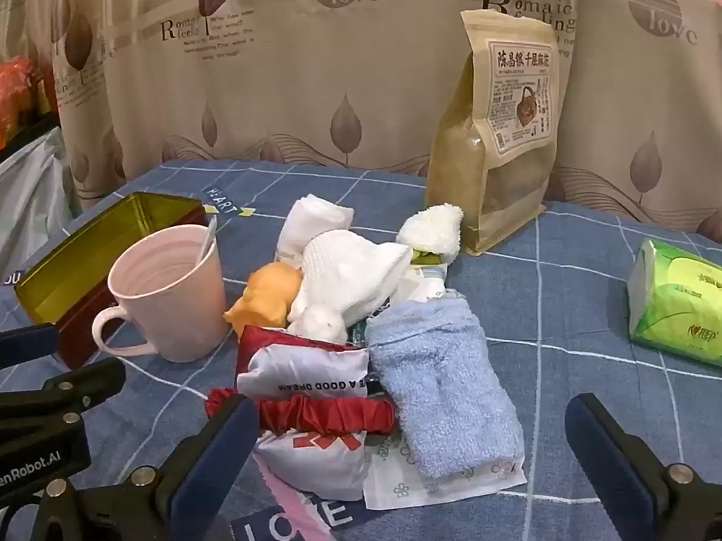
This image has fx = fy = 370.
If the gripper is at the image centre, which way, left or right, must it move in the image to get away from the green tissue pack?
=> left
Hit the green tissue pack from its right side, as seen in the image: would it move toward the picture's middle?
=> yes
